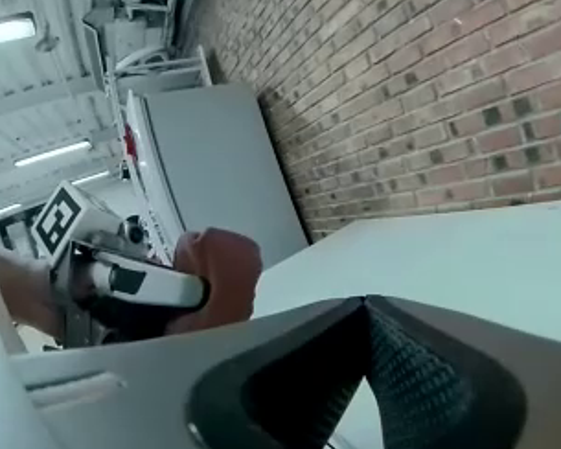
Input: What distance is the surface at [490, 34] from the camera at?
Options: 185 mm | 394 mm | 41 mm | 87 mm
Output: 394 mm
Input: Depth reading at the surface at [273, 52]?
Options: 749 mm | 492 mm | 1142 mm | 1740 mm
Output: 1142 mm
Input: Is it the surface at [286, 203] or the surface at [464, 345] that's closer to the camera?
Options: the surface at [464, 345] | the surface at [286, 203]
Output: the surface at [464, 345]
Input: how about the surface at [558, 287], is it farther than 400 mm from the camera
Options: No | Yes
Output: No
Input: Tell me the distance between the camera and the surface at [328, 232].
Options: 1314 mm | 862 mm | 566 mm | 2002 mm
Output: 1314 mm
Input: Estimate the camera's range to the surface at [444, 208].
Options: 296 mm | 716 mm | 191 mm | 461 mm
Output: 716 mm
